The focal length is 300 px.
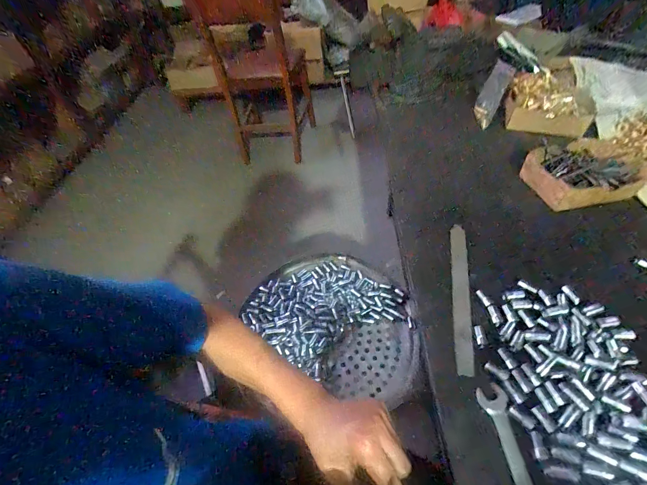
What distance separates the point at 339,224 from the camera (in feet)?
4.612

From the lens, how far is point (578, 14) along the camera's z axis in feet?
3.324

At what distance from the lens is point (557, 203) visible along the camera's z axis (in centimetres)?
54.2

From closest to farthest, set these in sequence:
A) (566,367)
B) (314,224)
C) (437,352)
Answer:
(566,367)
(437,352)
(314,224)

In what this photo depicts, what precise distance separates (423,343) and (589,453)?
0.993 feet

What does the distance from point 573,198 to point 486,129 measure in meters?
0.304

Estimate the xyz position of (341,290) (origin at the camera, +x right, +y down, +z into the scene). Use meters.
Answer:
(0.042, 0.112, 0.705)

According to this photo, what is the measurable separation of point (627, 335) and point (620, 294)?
0.085 metres

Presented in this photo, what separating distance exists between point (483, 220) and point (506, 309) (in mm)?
208

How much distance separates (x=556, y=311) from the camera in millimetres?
411

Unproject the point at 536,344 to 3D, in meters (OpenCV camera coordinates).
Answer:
(0.274, 0.131, 0.387)

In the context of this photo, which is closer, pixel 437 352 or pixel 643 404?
pixel 643 404

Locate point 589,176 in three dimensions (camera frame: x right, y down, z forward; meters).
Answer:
(0.478, -0.119, 0.541)

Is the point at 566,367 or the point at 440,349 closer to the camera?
the point at 566,367

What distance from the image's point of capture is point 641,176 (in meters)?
0.542

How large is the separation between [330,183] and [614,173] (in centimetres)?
99.3

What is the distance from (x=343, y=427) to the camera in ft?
0.923

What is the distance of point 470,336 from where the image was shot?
0.407 metres

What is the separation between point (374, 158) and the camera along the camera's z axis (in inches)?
49.96

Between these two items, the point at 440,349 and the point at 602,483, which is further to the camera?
the point at 440,349

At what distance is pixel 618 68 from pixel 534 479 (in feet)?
3.310

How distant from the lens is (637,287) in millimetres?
444

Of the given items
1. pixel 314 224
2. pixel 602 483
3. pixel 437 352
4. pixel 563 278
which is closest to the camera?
pixel 602 483
